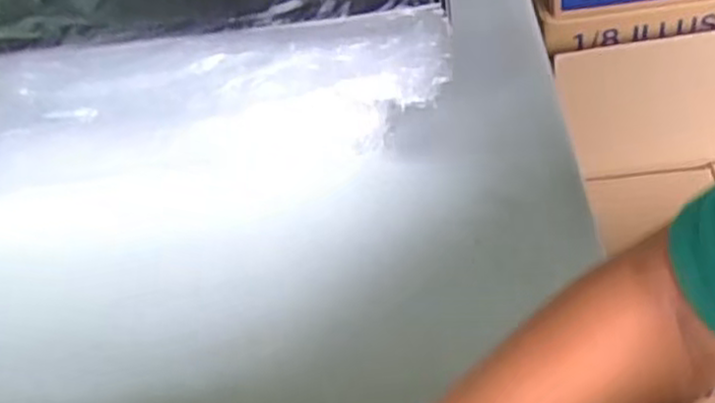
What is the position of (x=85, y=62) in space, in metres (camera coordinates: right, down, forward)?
(-0.202, -0.106, 0.612)

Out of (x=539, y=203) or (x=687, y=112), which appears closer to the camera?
(x=539, y=203)

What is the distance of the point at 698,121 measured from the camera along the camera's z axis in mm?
1125

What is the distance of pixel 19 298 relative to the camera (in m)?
0.626

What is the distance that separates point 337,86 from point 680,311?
0.368 m

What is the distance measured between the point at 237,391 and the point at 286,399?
1.31 inches

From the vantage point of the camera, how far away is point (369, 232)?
59.0cm

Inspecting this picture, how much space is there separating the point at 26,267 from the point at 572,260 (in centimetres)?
41.9

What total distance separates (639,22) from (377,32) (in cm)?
65.6

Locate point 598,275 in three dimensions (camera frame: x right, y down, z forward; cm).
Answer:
(10.5, 3.2, 32.3)

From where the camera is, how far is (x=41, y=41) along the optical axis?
618 millimetres

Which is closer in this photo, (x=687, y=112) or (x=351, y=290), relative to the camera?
(x=351, y=290)

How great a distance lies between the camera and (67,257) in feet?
2.077

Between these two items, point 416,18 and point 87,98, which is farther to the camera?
point 87,98

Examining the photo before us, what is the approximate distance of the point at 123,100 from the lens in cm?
62.8

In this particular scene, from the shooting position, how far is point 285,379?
542mm

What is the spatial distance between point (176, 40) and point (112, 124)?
9.7cm

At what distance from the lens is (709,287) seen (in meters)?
0.279

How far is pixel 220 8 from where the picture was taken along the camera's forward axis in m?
0.601

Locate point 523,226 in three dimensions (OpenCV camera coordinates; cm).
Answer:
(12.9, 1.9, 57.7)

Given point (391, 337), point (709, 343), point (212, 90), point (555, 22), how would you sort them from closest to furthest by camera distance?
point (709, 343) < point (391, 337) < point (212, 90) < point (555, 22)

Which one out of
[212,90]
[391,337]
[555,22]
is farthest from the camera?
[555,22]

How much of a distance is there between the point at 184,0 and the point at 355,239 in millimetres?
230
